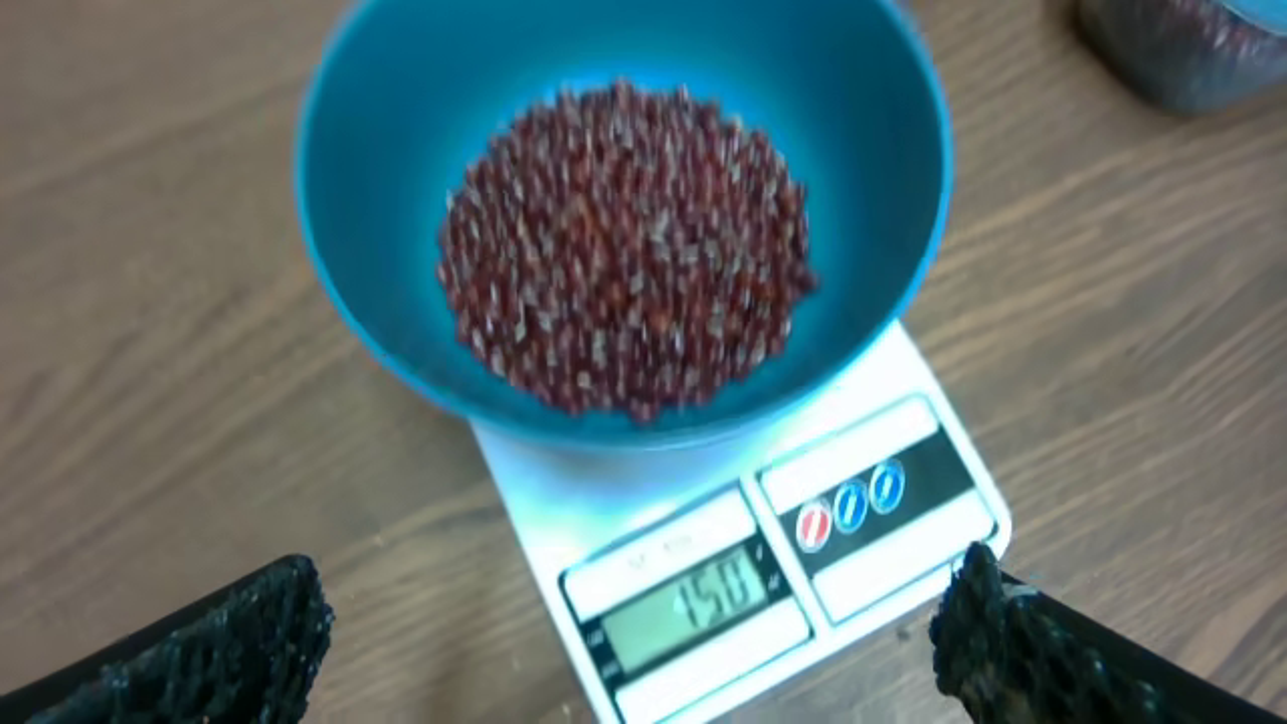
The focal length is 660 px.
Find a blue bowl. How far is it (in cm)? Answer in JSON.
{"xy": [811, 67], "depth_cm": 20.6}
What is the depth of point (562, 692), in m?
0.220
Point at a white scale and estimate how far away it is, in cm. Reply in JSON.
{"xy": [730, 554], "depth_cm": 21.5}
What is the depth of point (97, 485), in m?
0.243
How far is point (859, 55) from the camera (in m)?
0.189
